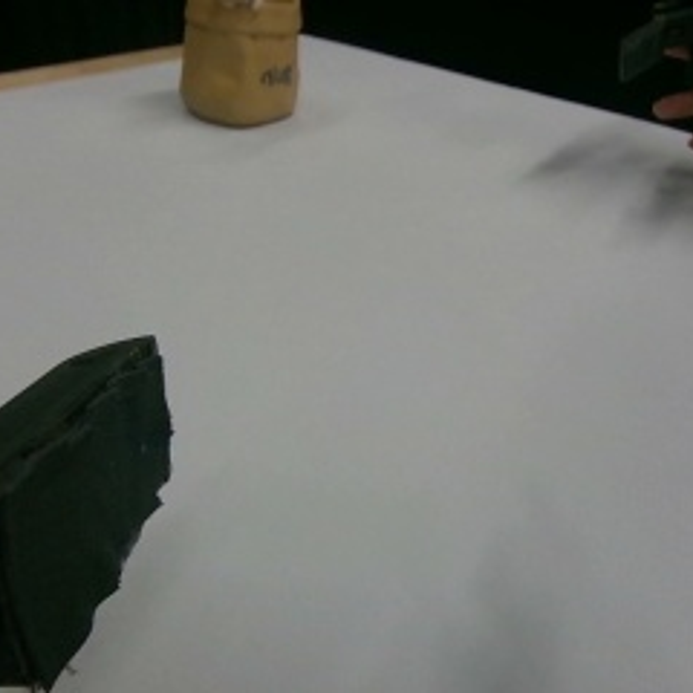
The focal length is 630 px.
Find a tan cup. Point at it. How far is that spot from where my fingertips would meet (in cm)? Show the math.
Where the fingertips would meet: pixel (448, 388), depth ≈ 11.4 cm
Tan cup: pixel (241, 36), depth ≈ 39.9 cm
Forward = object depth − fingertip depth = 39.9 − 11.4 = 28.5 cm
Right of the fingertips ≈ -10.8 cm
Down from the fingertips ≈ -20.6 cm
Total distance = √(forward² + right² + down²) = √(28.5² + (-10.8)² + (-20.6)²) = 36.8 cm
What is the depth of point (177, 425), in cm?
20.2
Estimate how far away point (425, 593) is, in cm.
16.5
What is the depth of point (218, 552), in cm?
16.7
